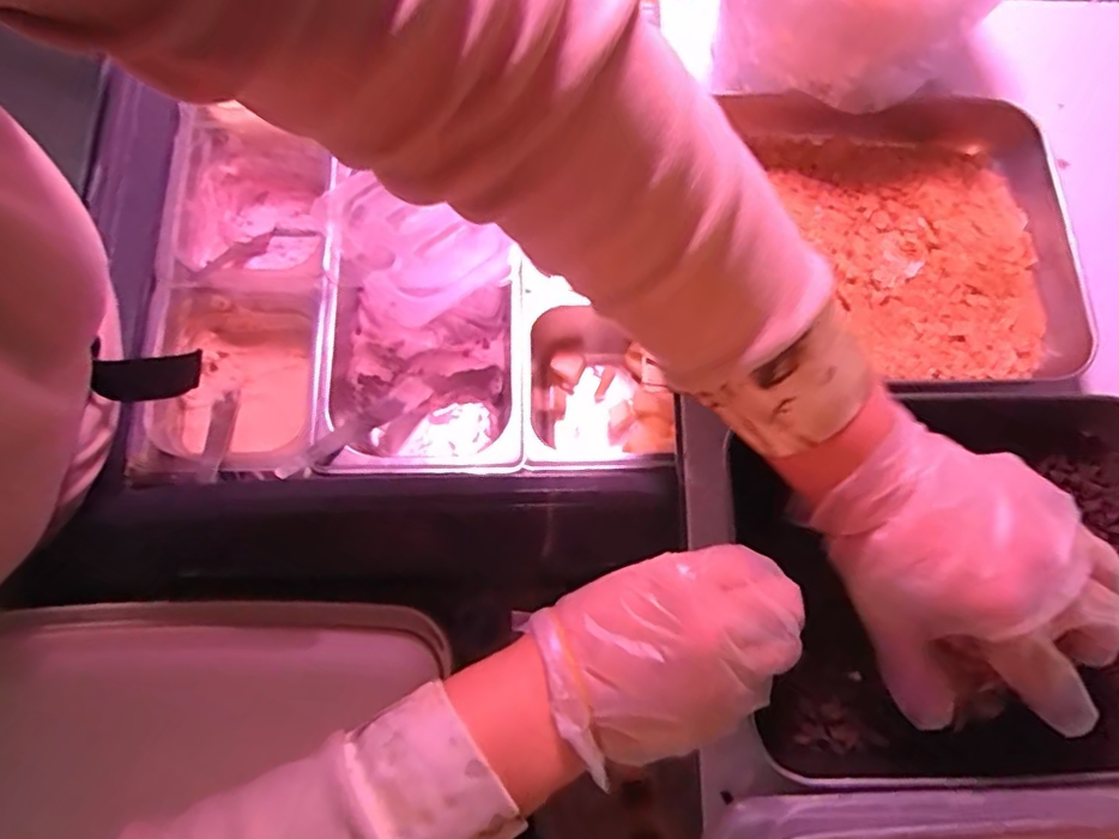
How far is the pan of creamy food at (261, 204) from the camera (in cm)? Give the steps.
Opposite edges: (213, 106), (213, 278)
Real size ≈ 17.8 cm
Apparent size = 278 - 106 = 172 px
Focal length ≈ 680 px
Depth = focal length * real size / apparent size = 680 * 17.8 / 172 = 70.4 cm
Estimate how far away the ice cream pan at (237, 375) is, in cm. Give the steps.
Opposite edges: (229, 269), (229, 472)
Real size ≈ 19.2 cm
Apparent size = 472 - 269 = 203 px
Depth = focal length * real size / apparent size = 680 * 19.2 / 203 = 64.3 cm
